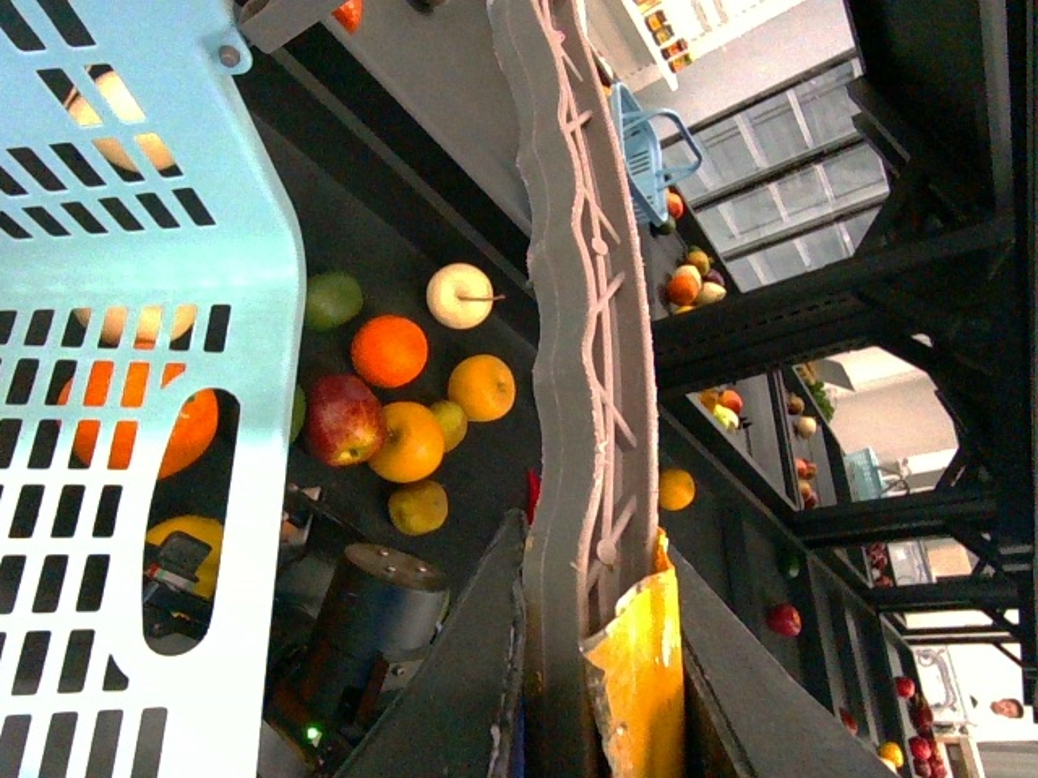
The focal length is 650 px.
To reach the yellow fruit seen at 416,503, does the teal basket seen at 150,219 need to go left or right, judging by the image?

right

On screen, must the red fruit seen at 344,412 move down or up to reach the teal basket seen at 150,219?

up

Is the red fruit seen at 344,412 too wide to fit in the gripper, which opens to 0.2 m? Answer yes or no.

No

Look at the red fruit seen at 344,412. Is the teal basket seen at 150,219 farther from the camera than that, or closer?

closer

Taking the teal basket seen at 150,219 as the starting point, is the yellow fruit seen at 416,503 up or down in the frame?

down

